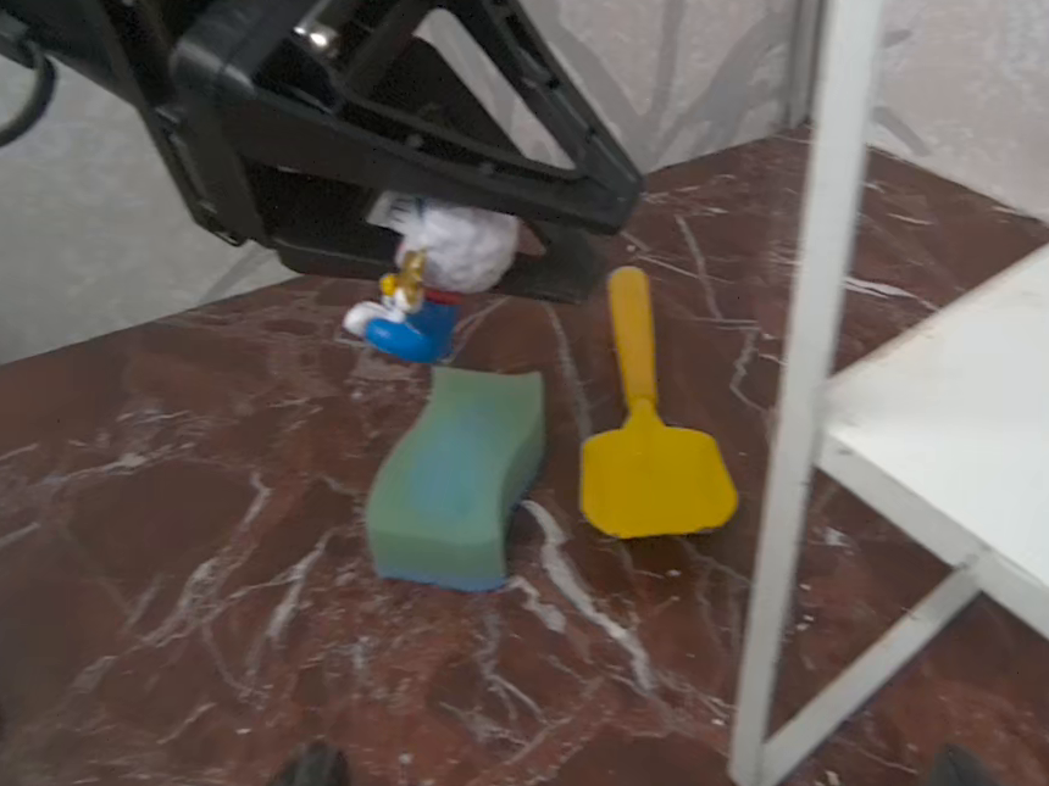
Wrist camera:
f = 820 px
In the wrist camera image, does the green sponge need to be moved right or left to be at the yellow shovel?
right
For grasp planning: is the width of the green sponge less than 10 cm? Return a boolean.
true
